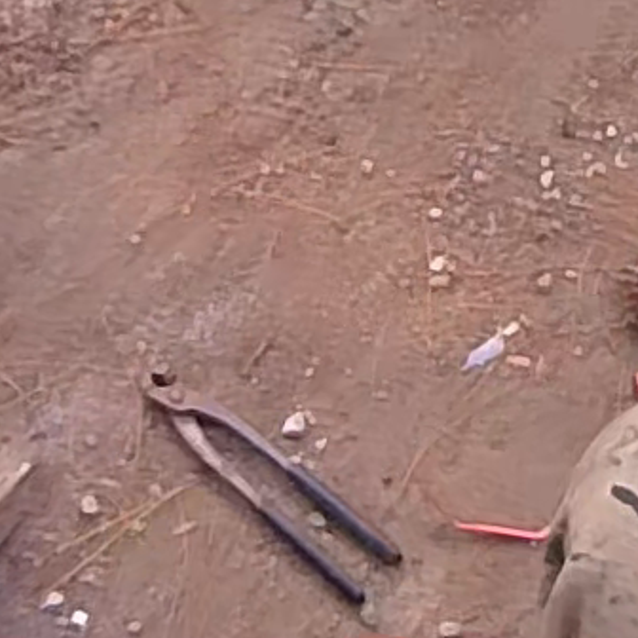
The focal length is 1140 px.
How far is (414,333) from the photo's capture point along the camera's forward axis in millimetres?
842

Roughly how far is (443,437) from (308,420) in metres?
0.098

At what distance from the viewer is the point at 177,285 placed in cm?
87.0

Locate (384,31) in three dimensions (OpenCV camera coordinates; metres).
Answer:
(0.054, -0.235, 0.941)

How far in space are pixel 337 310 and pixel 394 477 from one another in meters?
0.137

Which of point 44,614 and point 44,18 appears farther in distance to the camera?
point 44,18

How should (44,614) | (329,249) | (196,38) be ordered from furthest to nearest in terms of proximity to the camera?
1. (196,38)
2. (329,249)
3. (44,614)

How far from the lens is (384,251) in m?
0.865

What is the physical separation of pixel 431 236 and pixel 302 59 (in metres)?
0.189

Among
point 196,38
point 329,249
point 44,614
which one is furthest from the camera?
point 196,38

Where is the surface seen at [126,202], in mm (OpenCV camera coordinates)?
(-150, -91, 902)

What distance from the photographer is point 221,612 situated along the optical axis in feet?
2.547

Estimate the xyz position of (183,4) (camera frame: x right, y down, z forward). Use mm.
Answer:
(-114, -265, 980)

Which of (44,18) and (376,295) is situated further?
(44,18)

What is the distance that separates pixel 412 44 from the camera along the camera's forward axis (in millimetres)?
936

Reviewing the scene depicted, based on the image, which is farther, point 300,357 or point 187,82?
point 187,82

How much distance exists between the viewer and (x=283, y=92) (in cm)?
92.4

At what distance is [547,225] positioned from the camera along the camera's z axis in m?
0.869

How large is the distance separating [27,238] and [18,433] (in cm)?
16.0

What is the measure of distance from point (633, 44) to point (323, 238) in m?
0.305

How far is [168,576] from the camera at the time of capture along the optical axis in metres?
0.788

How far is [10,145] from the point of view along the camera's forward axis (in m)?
0.936

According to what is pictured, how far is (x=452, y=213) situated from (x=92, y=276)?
280mm
